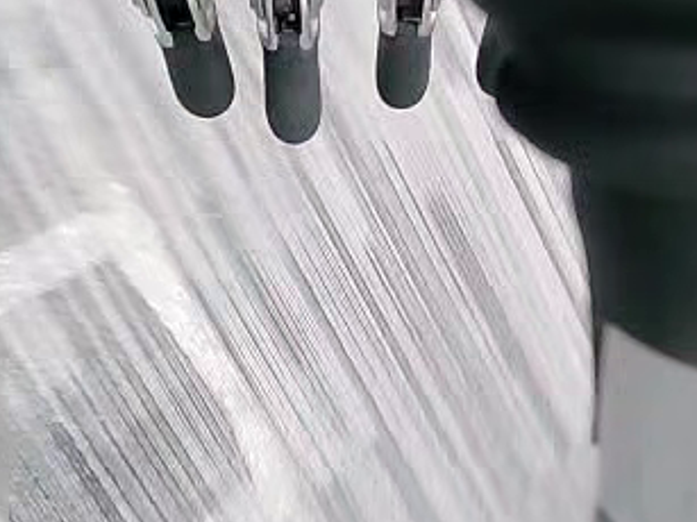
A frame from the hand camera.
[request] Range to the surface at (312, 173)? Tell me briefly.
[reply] The camera is 63.1cm from the surface at (312, 173).
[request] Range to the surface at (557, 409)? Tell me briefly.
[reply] The camera is 76.4cm from the surface at (557, 409).
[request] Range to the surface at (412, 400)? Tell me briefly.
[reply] The camera is 66.8cm from the surface at (412, 400).
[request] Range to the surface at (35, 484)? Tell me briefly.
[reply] The camera is 48.5cm from the surface at (35, 484).
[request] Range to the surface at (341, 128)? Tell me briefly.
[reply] The camera is 65.2cm from the surface at (341, 128).
